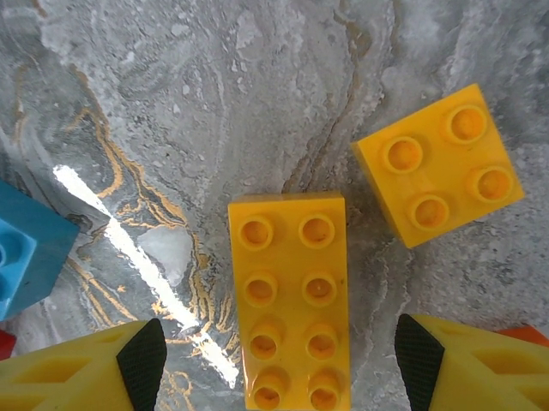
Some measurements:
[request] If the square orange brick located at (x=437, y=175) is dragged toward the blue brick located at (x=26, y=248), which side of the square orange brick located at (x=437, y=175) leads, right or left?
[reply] Left.
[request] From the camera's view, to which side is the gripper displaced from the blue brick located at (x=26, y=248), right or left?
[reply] Right.
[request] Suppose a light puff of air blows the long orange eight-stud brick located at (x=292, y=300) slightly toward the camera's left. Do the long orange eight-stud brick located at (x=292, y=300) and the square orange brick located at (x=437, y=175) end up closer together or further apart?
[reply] Further apart.
